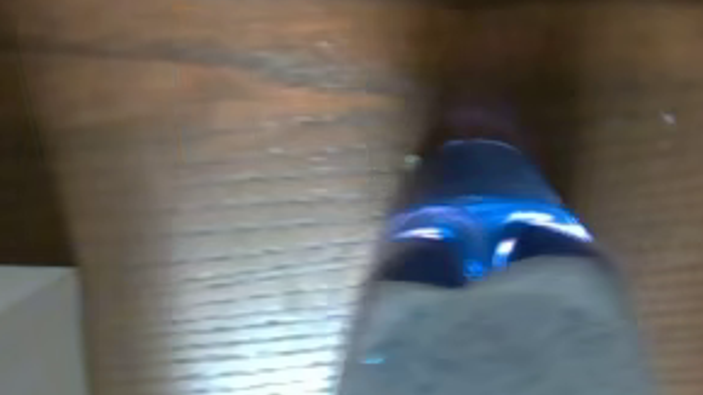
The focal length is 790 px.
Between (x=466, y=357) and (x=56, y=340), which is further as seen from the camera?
(x=56, y=340)

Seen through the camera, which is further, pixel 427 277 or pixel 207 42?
pixel 207 42

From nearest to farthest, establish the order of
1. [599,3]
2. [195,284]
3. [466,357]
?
[466,357] < [599,3] < [195,284]

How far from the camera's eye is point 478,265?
9.7cm

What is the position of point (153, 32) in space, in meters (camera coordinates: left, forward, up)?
(0.043, 0.189, 0.036)

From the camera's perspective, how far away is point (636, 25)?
17.7cm

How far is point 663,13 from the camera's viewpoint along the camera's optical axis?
17.6cm

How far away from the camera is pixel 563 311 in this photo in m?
0.090

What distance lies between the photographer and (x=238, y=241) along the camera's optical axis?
196 mm

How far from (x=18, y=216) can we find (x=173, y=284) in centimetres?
3.9

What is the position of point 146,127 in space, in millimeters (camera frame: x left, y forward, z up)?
(46, 193, 15)

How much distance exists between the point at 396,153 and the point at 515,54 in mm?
36

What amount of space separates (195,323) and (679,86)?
0.130 metres

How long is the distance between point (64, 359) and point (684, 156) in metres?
0.155

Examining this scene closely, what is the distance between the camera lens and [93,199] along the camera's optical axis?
19.8 centimetres

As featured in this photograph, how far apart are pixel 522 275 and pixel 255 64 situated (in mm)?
111

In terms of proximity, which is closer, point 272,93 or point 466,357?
point 466,357

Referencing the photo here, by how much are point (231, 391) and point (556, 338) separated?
132 millimetres

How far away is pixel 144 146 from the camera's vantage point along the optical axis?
0.194 meters

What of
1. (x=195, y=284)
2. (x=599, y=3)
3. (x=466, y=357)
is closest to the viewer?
(x=466, y=357)

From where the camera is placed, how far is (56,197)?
0.199 metres

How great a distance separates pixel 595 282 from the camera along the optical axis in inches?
3.68

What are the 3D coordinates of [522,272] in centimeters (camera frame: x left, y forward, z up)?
(-2.1, 9.4, -0.9)
